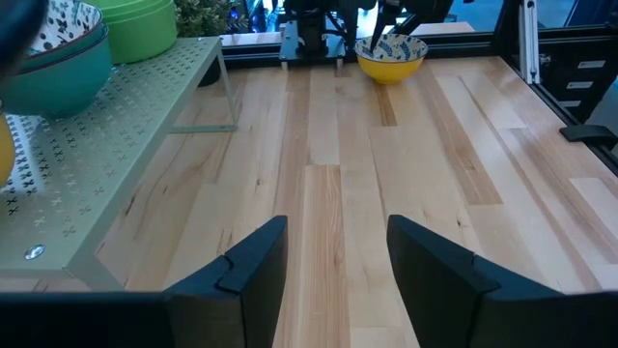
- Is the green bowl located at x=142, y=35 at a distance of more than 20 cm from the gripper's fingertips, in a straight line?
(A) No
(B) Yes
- (B) Yes
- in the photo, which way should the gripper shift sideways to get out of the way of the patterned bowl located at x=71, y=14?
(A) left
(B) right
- (B) right
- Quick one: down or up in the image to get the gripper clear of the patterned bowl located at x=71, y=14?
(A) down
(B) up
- (A) down
